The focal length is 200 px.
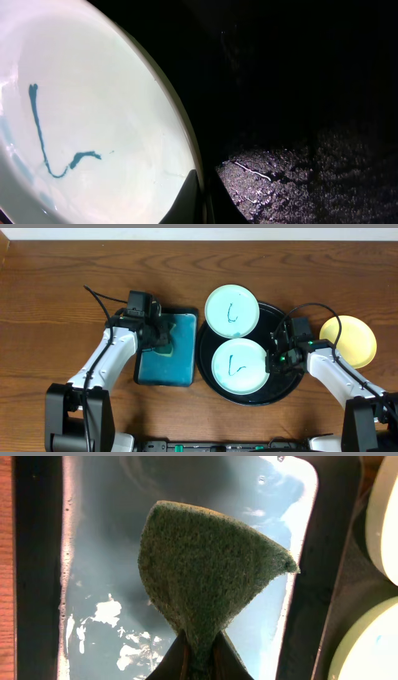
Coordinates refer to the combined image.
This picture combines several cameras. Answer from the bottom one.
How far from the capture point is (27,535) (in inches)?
3.65

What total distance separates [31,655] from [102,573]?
5.7cm

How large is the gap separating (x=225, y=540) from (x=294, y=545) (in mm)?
113

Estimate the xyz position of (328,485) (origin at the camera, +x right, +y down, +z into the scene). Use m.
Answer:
(0.096, -0.063, 0.150)

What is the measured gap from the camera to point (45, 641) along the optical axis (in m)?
0.12

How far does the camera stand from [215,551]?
7.9 centimetres

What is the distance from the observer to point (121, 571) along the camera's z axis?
13.8 centimetres

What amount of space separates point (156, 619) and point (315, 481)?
0.16m

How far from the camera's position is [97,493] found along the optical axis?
0.12m

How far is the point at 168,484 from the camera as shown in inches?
5.30

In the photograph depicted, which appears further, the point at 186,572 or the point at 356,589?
the point at 356,589

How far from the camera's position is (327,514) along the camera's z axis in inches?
5.93

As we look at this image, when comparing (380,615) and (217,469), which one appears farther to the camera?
(380,615)

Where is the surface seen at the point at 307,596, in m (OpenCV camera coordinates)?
(0.086, 0.023, 0.162)

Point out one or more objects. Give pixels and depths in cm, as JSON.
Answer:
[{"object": "green sponge", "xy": [205, 574], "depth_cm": 8.0}]

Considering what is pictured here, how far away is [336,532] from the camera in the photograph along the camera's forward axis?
14.4 centimetres

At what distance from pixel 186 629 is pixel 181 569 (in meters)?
0.02

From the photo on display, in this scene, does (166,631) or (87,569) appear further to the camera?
(166,631)
